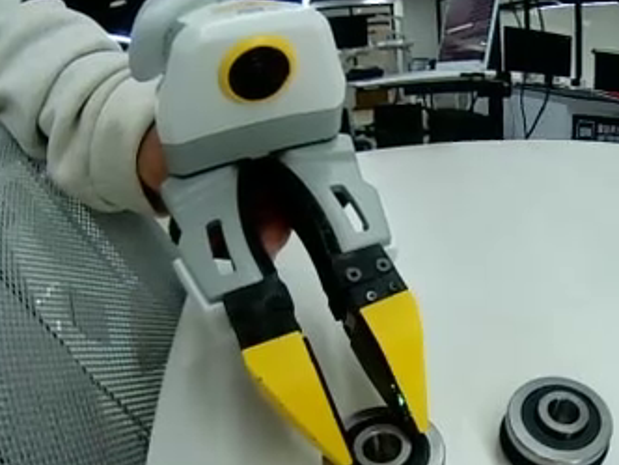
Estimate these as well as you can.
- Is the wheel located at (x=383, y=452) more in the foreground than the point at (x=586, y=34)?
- Yes.
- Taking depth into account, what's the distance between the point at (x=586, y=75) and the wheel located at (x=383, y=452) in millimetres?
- 4273 millimeters.
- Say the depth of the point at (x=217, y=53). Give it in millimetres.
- 126 millimeters.
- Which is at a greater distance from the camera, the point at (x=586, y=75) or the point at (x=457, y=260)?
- The point at (x=586, y=75).
